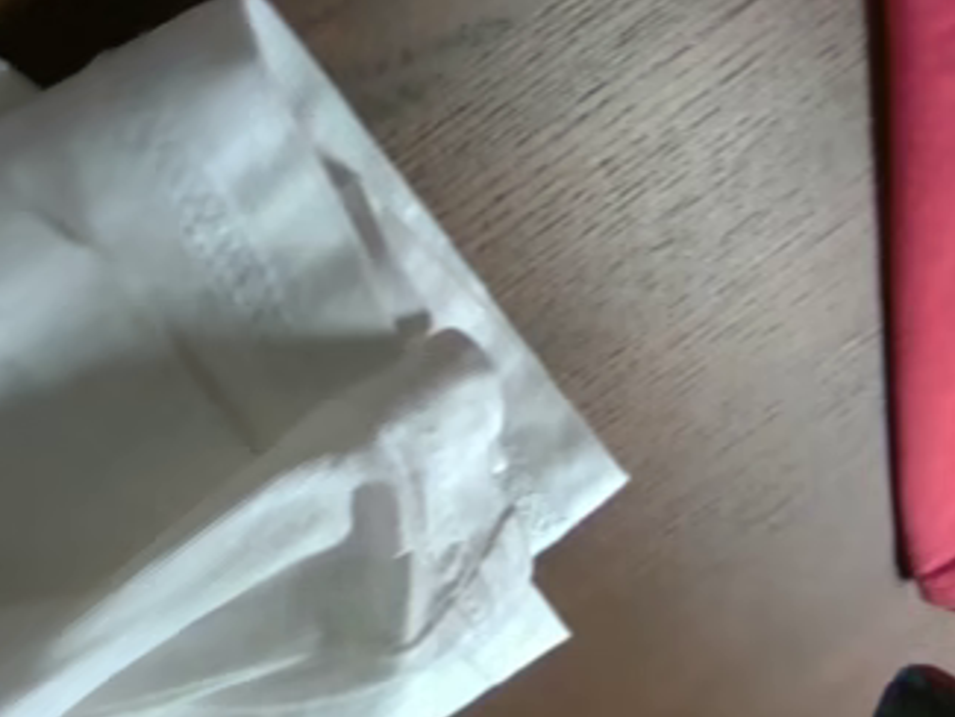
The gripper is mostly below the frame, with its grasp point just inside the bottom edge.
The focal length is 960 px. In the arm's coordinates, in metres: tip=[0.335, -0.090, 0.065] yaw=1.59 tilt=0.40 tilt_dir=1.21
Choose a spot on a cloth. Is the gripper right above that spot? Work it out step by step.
Cloth: at (80, 406)
Where the gripper would land: (315, 460)
Error right in the picture ≈ -0.028 m
Error up in the picture ≈ 0.003 m
Picture right, in the arm's axes = (cos(yaw), sin(yaw)) = (cos(1.59), sin(1.59)) = (-0.019, 1.000)
Picture up, in the arm's axes = (-sin(yaw), cos(yaw)) = (-1.000, -0.019)
Move = error right × picture right + error up × picture up = -0.028 × (-0.019, 1.000) + 0.003 × (-1.000, -0.019) = (-0.002, -0.028) m
New position = tip + move = (0.335, -0.090) + (-0.002, -0.028) = (0.333, -0.118) m
Distance to move = √((-0.002)² + (-0.028)²) = 0.028 m
Lined up (within 0.02 m)? 0.028 ≥ 0.02, so no
